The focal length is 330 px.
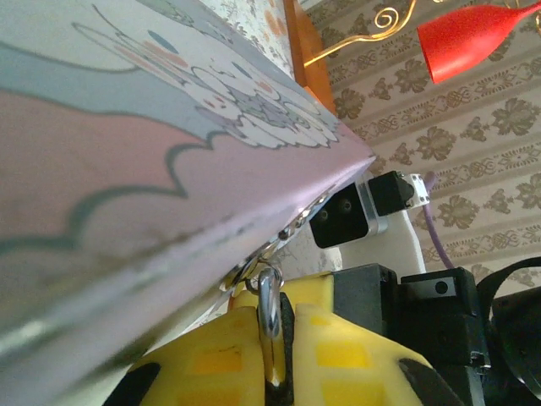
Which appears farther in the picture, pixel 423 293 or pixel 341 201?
pixel 341 201

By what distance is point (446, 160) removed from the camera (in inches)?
25.12

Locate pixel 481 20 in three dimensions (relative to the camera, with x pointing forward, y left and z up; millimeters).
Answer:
(413, -263, 231)

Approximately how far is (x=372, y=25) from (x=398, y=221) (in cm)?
62.7

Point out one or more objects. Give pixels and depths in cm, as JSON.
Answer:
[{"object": "tiny padlock", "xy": [269, 309], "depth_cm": 7.3}]

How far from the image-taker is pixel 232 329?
0.078m

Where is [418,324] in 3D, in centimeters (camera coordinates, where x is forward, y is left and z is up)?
(14.9, -6.6, -5.5)

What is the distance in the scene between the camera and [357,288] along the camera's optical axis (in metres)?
0.134

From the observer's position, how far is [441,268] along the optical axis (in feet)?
2.138

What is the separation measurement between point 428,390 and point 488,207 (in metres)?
0.679

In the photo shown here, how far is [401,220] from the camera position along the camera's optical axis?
0.187 m

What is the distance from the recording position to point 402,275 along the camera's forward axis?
7.17 inches

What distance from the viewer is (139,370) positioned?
62 millimetres

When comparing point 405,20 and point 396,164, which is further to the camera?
point 396,164

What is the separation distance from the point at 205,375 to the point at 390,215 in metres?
0.155

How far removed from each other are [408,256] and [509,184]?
55.3 cm

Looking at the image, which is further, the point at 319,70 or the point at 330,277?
the point at 319,70

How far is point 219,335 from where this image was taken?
0.075 meters
